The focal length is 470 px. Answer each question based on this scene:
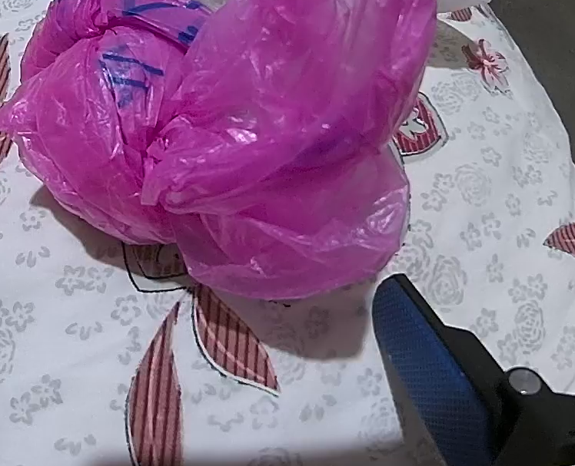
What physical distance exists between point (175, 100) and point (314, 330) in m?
0.06

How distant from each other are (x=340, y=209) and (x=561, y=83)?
1207 mm

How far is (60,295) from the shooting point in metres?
0.10

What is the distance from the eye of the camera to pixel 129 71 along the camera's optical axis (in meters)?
0.09

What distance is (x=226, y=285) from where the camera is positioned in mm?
91

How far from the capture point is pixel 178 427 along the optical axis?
99 mm

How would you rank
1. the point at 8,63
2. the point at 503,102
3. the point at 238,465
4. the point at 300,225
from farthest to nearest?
1. the point at 503,102
2. the point at 8,63
3. the point at 238,465
4. the point at 300,225

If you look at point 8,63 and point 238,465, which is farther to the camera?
point 8,63

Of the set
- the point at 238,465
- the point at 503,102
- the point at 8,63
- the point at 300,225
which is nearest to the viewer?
the point at 300,225

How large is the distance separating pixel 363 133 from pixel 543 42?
1.30 meters

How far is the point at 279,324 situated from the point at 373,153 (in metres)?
0.06

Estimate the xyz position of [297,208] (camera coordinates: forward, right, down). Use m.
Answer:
(0.074, 0.001, -0.004)

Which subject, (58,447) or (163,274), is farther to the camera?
(163,274)

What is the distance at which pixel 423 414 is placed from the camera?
93 mm

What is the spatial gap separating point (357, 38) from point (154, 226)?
0.05 meters

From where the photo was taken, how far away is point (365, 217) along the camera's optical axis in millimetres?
75

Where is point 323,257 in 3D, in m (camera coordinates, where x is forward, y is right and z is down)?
(0.078, 0.006, 0.004)

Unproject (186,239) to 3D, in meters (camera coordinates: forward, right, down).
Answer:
(0.089, -0.019, 0.001)

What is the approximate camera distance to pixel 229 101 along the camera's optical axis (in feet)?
0.24

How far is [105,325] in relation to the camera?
0.345 feet

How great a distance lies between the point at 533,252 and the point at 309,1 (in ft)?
0.37

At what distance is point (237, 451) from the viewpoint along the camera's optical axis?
99 mm

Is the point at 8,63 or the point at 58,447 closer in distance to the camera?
the point at 58,447
